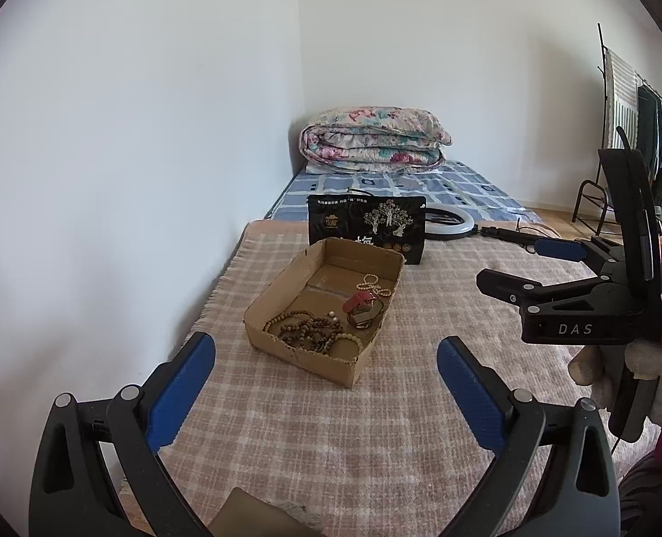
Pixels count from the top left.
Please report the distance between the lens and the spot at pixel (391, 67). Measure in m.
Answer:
Roughly 1.338 m
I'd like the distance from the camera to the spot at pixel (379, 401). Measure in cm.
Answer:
Roughly 31.3 cm
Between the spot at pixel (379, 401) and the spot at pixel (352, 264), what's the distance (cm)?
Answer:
Roughly 28.7 cm
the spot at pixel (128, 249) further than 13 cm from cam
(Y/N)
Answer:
Y
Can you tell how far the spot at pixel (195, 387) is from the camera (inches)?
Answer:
Roughly 3.6 in
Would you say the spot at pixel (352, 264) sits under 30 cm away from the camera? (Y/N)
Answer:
N
